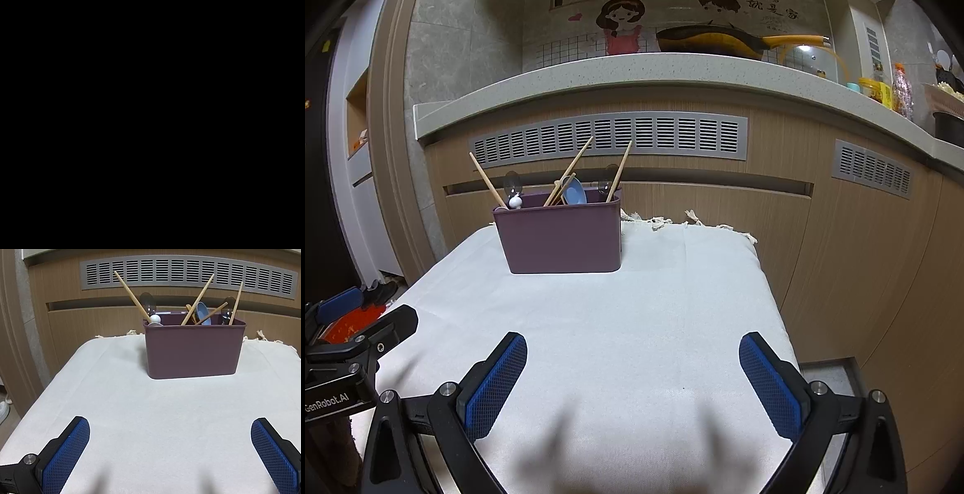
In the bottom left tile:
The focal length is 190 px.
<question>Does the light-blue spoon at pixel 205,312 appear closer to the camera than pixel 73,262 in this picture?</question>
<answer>yes</answer>
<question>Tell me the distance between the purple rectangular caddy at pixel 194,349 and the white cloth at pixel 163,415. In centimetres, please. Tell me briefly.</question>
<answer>approx 12.6 cm</answer>
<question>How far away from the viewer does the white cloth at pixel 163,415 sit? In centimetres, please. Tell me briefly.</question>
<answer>Depth: 27.6 cm.</answer>
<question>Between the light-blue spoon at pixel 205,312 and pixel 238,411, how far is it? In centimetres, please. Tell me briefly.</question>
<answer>About 20.0 cm apart.</answer>
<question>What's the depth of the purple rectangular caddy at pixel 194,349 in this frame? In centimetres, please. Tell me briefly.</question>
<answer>32.4 cm.</answer>
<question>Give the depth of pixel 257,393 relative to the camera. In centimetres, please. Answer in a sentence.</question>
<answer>Pixel 257,393 sits about 30.0 cm away.</answer>
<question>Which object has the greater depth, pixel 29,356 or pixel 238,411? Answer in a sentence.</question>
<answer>It's pixel 29,356.</answer>
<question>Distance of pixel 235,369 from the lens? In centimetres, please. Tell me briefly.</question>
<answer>Depth: 35.2 cm.</answer>
